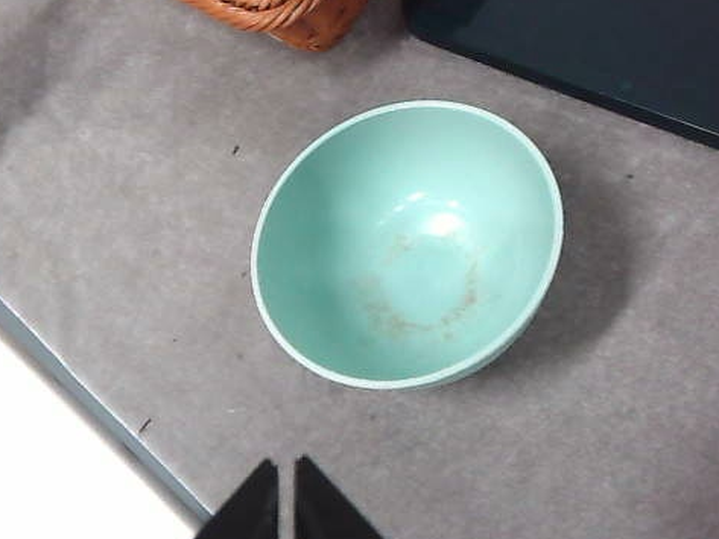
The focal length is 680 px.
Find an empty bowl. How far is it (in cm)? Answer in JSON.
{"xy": [408, 243], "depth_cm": 31.6}
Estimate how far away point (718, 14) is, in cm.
29.3
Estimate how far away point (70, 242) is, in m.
0.41
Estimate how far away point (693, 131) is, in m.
0.28
